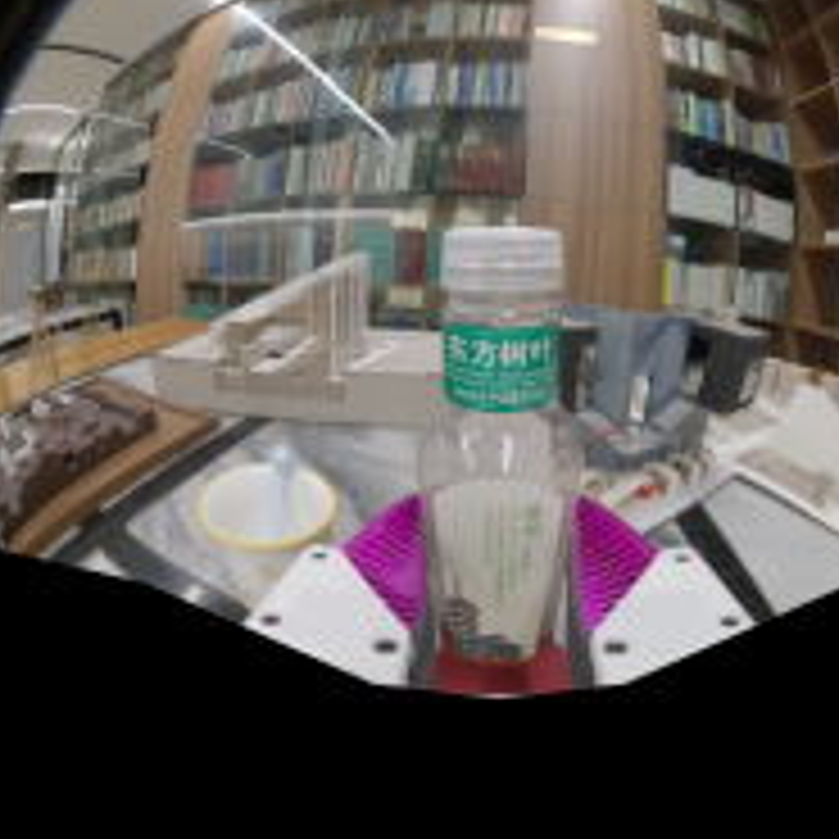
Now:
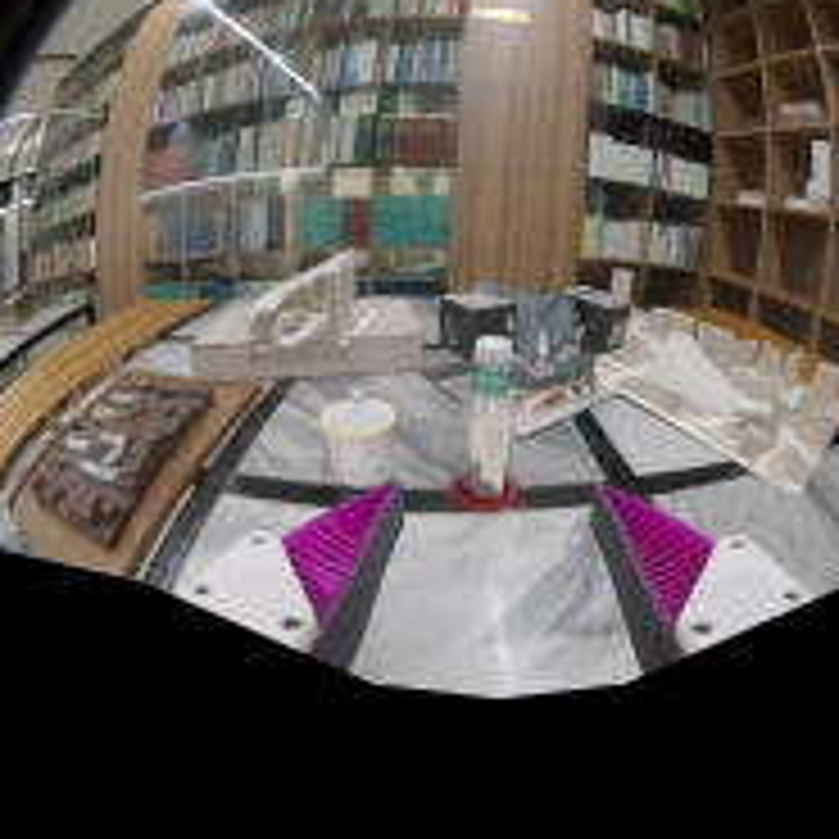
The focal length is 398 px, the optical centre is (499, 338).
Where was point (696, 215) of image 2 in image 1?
[782, 259]
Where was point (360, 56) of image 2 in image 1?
[419, 77]
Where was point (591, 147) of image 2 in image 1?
[671, 180]
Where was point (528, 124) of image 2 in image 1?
[602, 154]
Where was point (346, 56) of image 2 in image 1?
[404, 76]
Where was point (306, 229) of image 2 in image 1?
hidden
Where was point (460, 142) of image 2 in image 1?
[528, 172]
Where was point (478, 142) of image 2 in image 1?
[548, 172]
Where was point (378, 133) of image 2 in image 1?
[438, 159]
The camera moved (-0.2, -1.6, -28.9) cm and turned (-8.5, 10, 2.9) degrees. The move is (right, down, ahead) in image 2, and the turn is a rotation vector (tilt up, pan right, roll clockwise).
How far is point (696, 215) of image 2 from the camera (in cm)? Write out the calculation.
Same point in image 1: (782, 259)
Lens distortion: too large to triangulate
Depth ≈ 251.1 cm
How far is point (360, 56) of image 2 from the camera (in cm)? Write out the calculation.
Same point in image 1: (419, 77)
Lens distortion: too large to triangulate
Depth ≈ 175.6 cm
